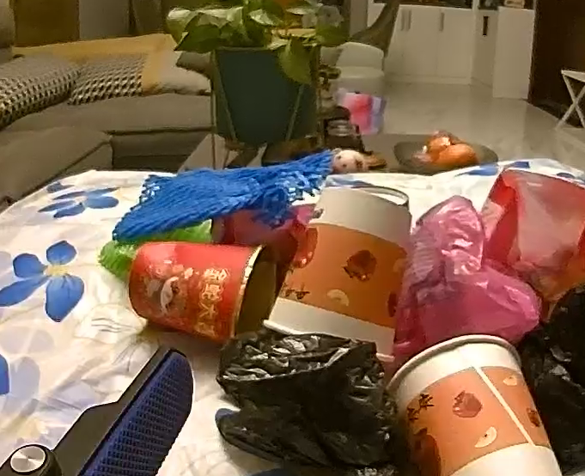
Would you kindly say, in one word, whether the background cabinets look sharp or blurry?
Blurry
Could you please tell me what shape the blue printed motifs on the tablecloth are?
Flower-shaped
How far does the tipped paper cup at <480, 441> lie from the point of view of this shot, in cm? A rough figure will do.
19 cm
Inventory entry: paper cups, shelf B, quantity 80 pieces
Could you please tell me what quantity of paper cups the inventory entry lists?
The inventory entry lists 80 pieces.
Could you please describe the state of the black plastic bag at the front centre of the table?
Crumpled up
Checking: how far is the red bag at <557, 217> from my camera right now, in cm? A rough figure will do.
27 cm
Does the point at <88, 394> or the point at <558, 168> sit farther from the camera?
the point at <558, 168>
